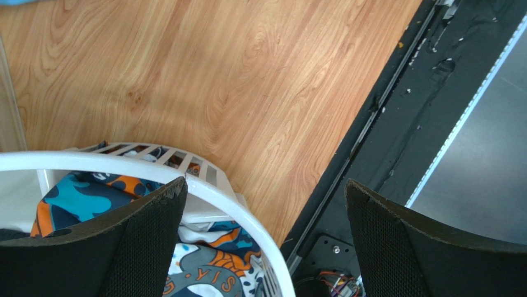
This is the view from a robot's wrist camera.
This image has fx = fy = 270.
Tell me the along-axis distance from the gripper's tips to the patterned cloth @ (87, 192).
About 0.031 m.
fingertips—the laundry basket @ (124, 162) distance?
About 0.114 m.
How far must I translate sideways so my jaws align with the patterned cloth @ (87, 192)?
0.148 m to the left.
